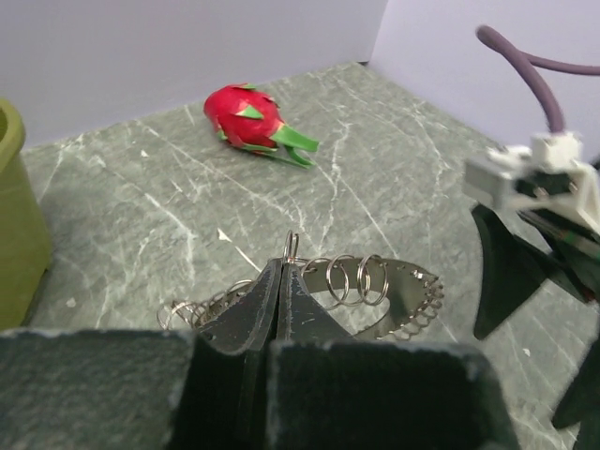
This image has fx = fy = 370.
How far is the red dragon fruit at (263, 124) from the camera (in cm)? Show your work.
True span ~ 8.2 cm
Edge pixels: (247, 150), (277, 104)
Span in the image = sqrt((277 - 247)**2 + (150 - 104)**2) = 55 px
Depth = focal length * true span / span in the image = 370 * 8.2 / 55 = 55.2 cm
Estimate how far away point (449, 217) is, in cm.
56.1
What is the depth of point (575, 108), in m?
0.675
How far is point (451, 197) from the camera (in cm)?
59.7
